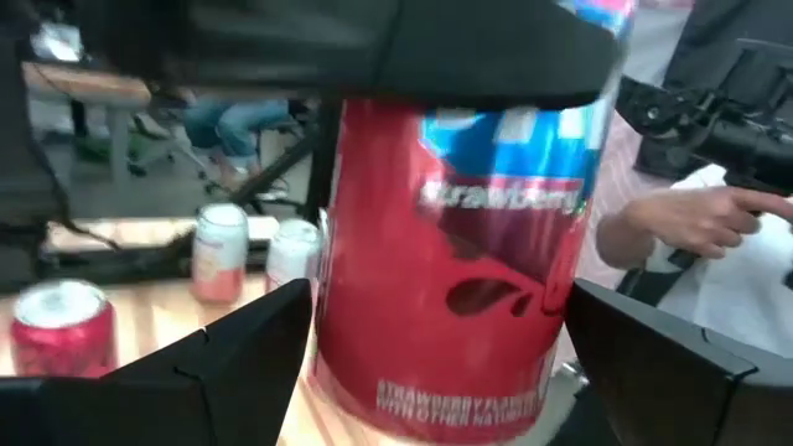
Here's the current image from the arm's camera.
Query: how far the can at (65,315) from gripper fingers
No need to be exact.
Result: roughly 338 mm
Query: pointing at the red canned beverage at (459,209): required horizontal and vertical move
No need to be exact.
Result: right by 2 mm, up by 31 mm
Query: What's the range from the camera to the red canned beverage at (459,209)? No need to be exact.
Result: roughly 81 mm
